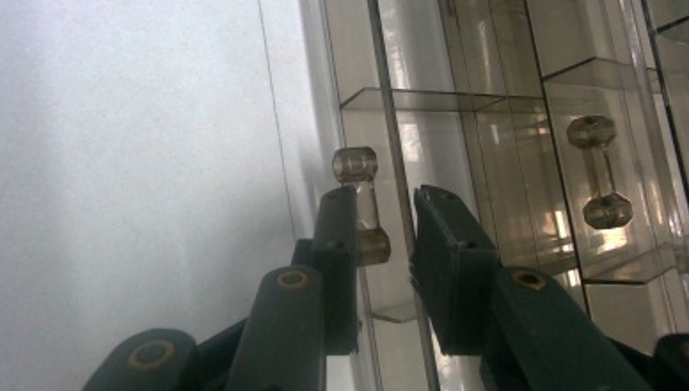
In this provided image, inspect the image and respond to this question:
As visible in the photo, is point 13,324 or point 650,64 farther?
point 650,64

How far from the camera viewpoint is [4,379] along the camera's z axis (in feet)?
0.273

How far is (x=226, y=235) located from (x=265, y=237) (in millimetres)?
11

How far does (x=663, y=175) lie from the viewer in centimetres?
10.6

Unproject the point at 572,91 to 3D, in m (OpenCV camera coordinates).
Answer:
(0.075, -0.034, 0.125)

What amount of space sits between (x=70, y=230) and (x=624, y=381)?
4.36 inches

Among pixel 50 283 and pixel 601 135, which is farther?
pixel 601 135

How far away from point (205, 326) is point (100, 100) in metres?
0.064

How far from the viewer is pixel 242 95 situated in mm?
118

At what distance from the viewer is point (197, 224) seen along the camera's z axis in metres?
0.107

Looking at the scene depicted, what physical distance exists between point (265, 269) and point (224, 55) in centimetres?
6.5

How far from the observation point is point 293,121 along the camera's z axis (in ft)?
0.406

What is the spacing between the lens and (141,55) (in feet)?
0.345

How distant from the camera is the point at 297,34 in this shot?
121 mm

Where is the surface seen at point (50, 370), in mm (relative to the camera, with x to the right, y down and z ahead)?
(-66, 39, 87)

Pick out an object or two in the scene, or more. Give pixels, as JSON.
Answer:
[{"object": "clear dumbbell-shaped handle", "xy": [359, 205]}]

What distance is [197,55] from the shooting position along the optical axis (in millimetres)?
113
